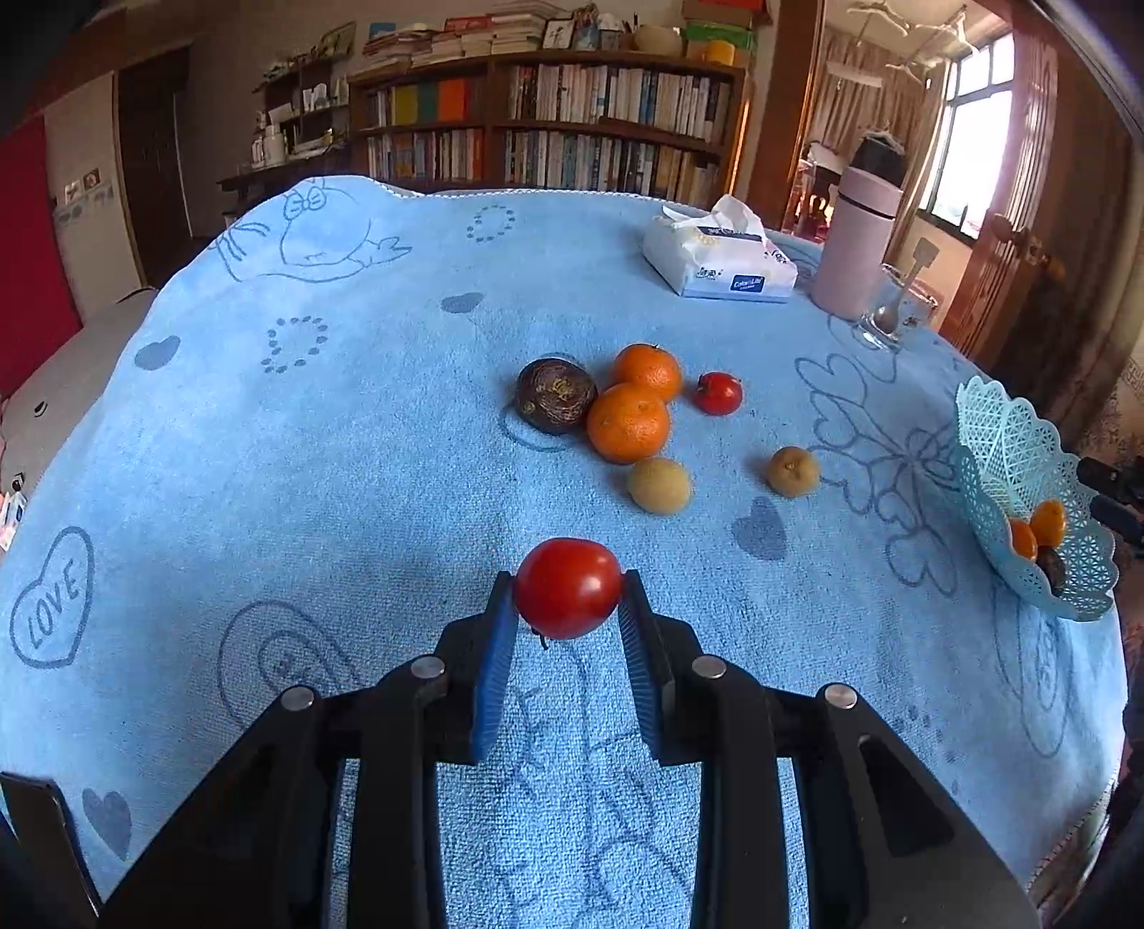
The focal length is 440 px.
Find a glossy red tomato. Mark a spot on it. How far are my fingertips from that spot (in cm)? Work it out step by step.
Where the fingertips would meet: at (567, 586), depth ~ 13.1 cm
Glossy red tomato: at (569, 588), depth ~ 10.6 cm
Forward = object depth - fingertip depth = 10.6 - 13.1 = -2.5 cm
Right of the fingertips ~ 0.1 cm
Down from the fingertips ~ -0.6 cm
Total distance = sqrt(forward**2 + right**2 + down**2) = sqrt((-2.5)**2 + 0.1**2 + (-0.6)**2) = 2.6 cm
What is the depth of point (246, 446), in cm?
19.2
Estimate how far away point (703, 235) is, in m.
0.326
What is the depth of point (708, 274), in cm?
32.4
